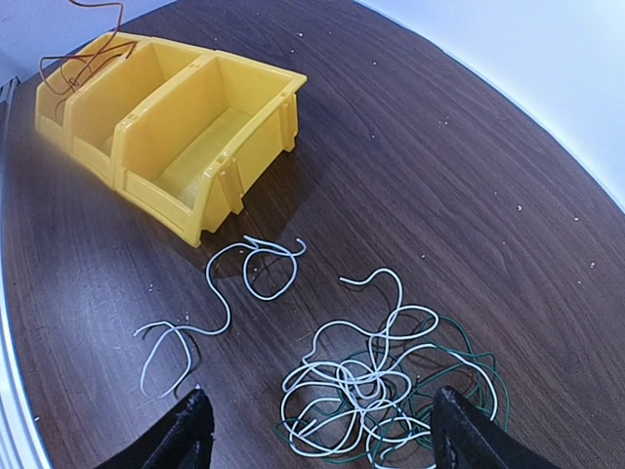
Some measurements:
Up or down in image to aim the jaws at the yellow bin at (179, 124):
Up.
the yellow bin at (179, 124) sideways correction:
14.7 centimetres left.
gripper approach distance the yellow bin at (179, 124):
27.0 centimetres.
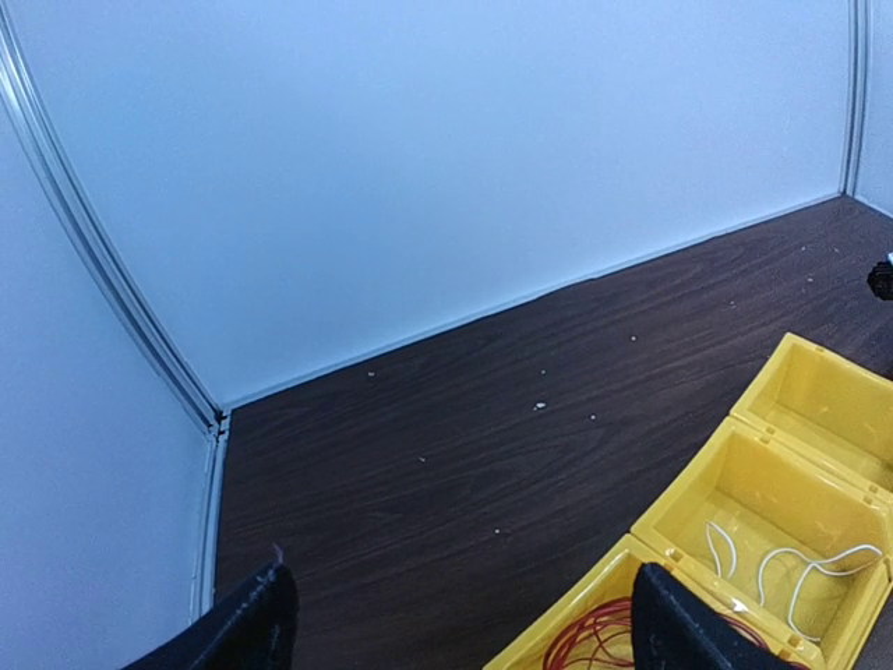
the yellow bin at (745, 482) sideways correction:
21.4 centimetres right.
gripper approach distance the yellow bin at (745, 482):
17.2 centimetres.
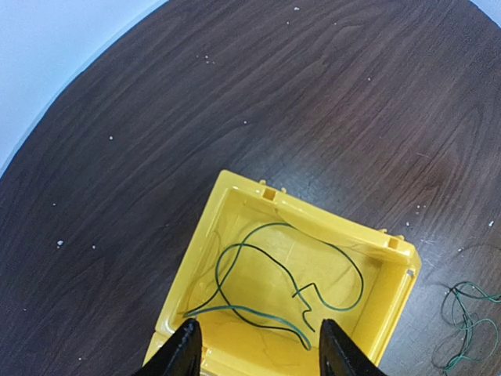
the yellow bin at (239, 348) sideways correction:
1.4 centimetres left.
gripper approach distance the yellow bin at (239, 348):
4.1 centimetres.
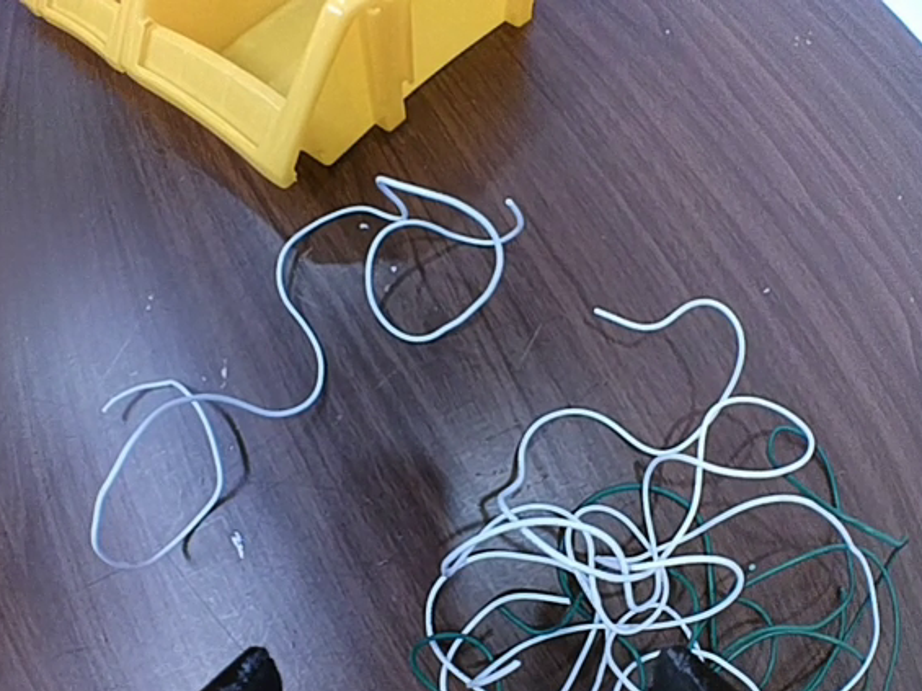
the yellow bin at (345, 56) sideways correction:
3.8 centimetres left.
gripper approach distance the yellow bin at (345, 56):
12.0 centimetres.
